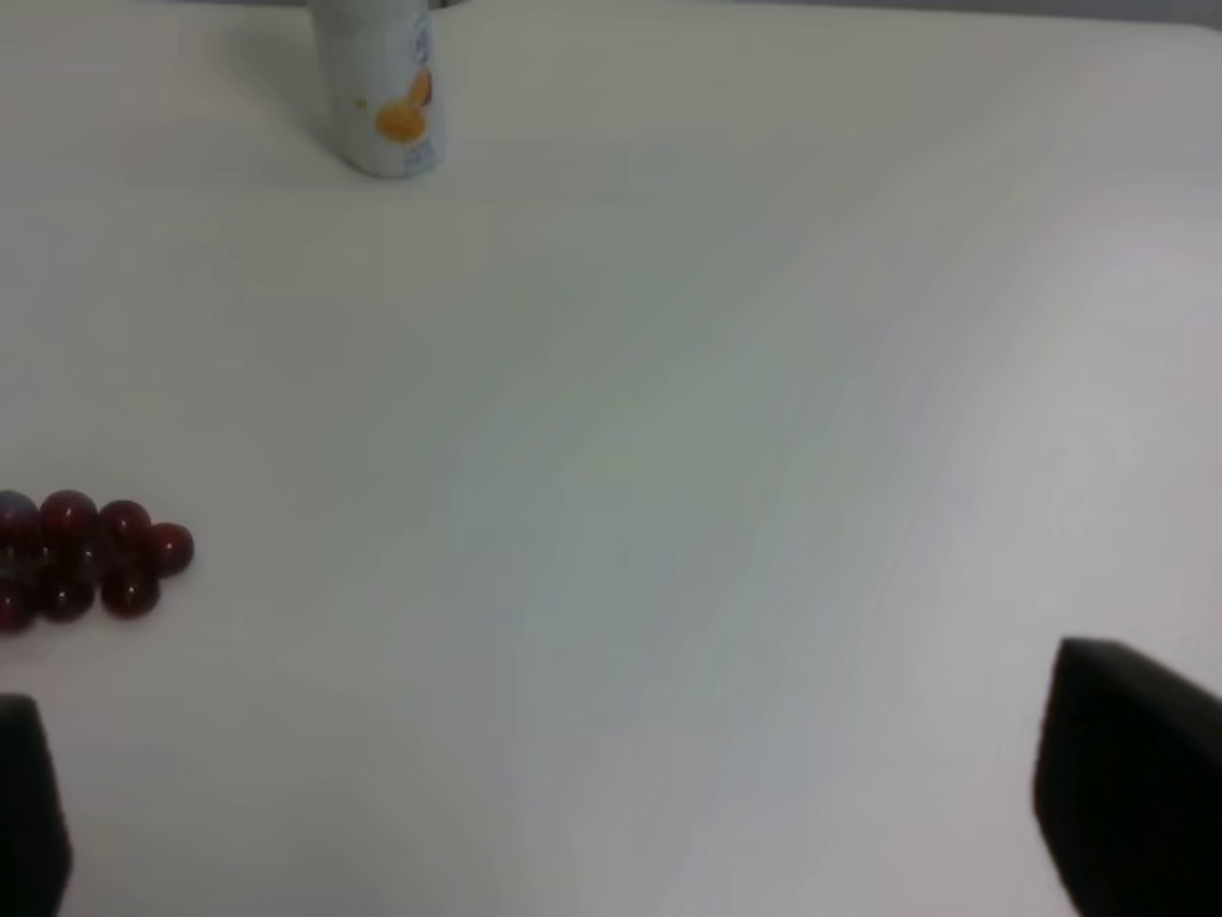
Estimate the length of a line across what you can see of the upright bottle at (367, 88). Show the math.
Actual span ≈ 4.8 cm
Endpoints: (324, 93), (434, 81)
Span in the image = √((434 - 324)² + (93 - 81)²) = 111 px
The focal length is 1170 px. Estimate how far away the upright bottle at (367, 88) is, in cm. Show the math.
Depth = focal length × actual span / span in the image = 1170 × 4.8 / 111 = 50.6 cm
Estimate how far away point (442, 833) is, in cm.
36.3
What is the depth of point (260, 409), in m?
0.459
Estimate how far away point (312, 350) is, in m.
0.477
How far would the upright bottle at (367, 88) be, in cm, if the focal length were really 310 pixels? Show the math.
Depth = focal length × actual span / span in the image = 310 × 4.8 / 111 = 13.4 cm
